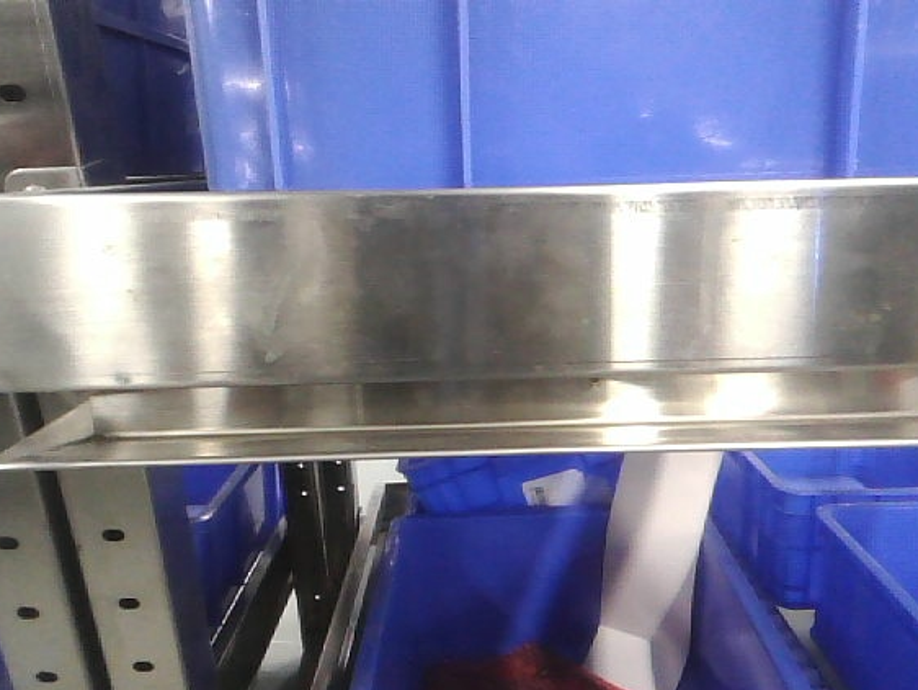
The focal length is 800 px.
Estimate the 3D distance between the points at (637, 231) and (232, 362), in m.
0.154
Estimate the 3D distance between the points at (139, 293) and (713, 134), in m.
0.214
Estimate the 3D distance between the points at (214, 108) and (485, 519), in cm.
67.6
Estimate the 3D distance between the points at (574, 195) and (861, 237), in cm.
10.5
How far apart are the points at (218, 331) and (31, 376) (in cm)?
7.0
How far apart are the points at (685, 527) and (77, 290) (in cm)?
69.5
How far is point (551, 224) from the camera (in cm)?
28.4
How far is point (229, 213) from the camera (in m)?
0.280
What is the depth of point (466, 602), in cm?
93.6
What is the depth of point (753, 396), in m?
0.335
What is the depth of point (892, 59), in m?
0.289
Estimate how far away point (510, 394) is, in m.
0.331
